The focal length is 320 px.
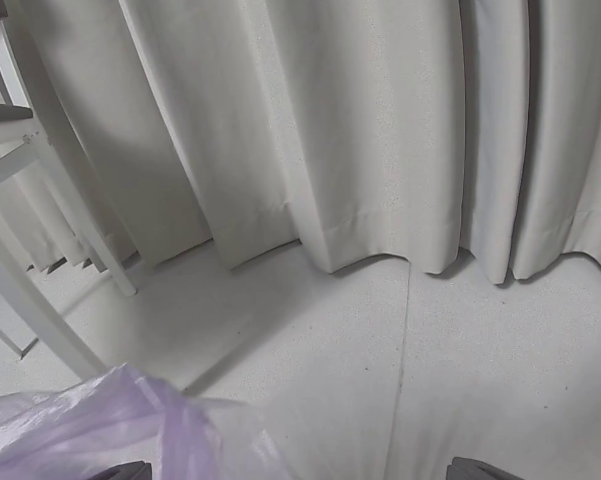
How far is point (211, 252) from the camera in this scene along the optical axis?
28.54 inches

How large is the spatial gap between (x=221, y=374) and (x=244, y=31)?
1.698 ft

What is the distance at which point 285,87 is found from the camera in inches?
15.63

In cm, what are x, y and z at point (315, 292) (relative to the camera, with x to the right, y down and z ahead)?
(2.6, 8.7, 53.2)

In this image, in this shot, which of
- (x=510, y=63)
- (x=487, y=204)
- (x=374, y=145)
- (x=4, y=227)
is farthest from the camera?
(x=4, y=227)

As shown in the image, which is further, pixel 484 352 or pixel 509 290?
pixel 509 290

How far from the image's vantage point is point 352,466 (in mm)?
279

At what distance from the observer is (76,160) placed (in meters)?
0.56

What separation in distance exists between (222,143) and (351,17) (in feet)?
0.89

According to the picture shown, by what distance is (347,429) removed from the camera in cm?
31.7

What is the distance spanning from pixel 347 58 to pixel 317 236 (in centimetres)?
26.3

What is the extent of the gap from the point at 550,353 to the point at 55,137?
87.7cm

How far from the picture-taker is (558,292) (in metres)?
0.41

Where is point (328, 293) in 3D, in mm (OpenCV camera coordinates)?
(48, 88, 525)

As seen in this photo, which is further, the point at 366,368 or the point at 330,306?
the point at 330,306

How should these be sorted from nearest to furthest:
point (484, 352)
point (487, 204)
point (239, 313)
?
point (484, 352) → point (487, 204) → point (239, 313)

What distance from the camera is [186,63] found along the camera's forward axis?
0.45m

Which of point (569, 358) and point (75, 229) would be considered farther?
point (75, 229)

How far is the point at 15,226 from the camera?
0.79m

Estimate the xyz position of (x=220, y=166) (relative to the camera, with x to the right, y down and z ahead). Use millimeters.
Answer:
(-134, -125, 533)

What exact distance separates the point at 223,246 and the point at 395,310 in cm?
33.1

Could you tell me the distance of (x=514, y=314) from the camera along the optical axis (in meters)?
0.40

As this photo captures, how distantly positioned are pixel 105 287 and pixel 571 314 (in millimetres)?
950
